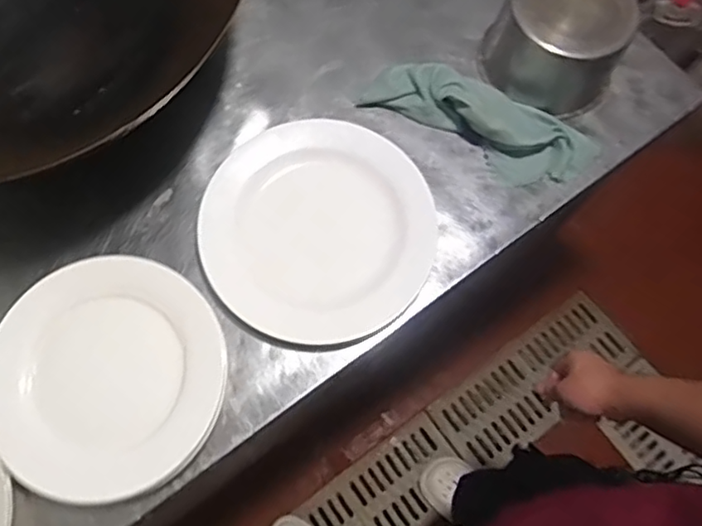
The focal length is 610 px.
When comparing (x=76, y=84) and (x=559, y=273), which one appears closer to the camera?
(x=76, y=84)

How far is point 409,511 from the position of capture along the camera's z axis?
1.445m

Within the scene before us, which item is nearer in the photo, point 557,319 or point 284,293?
point 284,293

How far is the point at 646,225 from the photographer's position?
1.798m

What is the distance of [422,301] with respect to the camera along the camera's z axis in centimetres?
73.4

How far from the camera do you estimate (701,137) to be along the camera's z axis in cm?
169.2

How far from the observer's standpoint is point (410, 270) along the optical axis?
73.8cm

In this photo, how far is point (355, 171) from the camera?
2.447 ft

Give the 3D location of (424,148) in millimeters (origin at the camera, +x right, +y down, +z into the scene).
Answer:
(93, -145, 779)

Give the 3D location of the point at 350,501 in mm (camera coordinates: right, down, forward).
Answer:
(-4, 548, 1449)

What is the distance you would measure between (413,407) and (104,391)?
99.6 centimetres

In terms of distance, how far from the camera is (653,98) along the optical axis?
0.832 meters

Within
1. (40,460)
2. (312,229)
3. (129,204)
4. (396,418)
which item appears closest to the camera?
(40,460)

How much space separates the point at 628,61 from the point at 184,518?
48.83 inches

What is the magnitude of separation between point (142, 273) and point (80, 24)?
390mm

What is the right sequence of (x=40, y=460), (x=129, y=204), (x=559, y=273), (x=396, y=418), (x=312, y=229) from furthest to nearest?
(x=559, y=273) > (x=396, y=418) > (x=129, y=204) > (x=312, y=229) > (x=40, y=460)

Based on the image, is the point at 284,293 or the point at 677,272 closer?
the point at 284,293

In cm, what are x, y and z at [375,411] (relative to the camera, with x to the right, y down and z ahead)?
(5.8, 35.7, 151.1)

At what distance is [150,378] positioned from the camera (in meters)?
0.662

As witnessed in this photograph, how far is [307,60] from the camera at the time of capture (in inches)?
32.64

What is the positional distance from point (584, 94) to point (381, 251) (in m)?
0.356

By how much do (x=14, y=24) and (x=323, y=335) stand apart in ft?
2.008

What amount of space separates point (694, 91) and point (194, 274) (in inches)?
27.86
